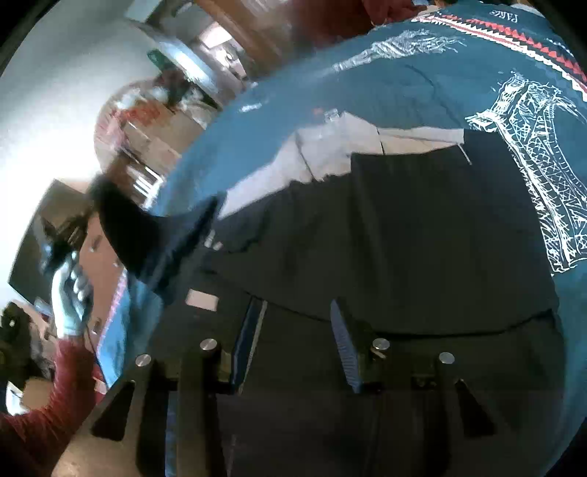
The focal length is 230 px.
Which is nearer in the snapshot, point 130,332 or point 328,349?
point 328,349

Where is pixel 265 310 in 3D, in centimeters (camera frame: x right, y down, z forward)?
(-2.5, 6.2, 21.2)

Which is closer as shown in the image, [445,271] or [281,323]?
[445,271]

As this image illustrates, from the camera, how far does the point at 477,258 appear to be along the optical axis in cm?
12.8

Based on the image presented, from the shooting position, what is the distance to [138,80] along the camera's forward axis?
54.15 inches

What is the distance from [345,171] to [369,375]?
231 millimetres

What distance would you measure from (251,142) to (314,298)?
39.0 centimetres

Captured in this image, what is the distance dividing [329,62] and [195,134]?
145.0cm

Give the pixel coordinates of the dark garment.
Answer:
(403, 234)

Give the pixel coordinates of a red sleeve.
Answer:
(56, 418)

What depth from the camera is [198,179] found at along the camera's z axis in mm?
514

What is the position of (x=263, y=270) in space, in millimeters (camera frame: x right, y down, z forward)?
(-29, 26, 237)

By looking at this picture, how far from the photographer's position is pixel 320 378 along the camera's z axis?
0.15 meters

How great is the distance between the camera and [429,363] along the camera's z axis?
63 mm

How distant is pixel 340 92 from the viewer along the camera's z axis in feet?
1.19

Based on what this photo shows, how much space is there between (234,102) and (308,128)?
71.6 centimetres

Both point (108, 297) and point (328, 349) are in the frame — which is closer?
point (328, 349)

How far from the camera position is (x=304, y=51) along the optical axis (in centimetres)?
99.0

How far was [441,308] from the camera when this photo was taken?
0.431ft
